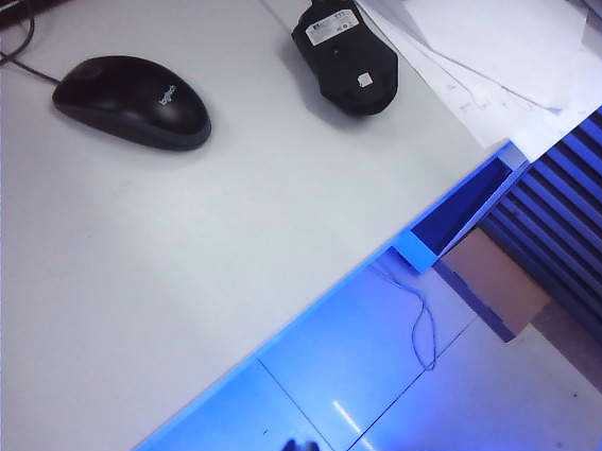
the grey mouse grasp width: 2.3in
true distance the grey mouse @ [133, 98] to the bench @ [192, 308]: 6.0in
